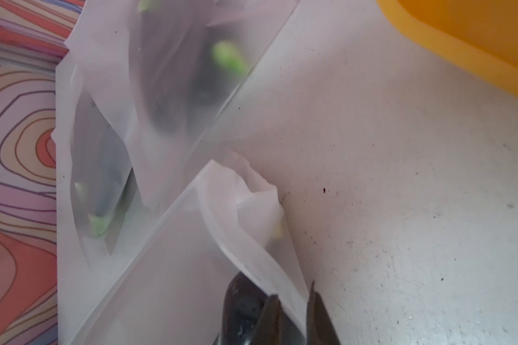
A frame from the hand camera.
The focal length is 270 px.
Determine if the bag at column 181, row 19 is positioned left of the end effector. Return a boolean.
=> true
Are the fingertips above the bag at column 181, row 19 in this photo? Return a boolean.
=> False.
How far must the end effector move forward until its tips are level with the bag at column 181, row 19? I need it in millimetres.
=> 229 millimetres.
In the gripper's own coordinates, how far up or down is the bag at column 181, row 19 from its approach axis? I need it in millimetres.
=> Up 79 millimetres.
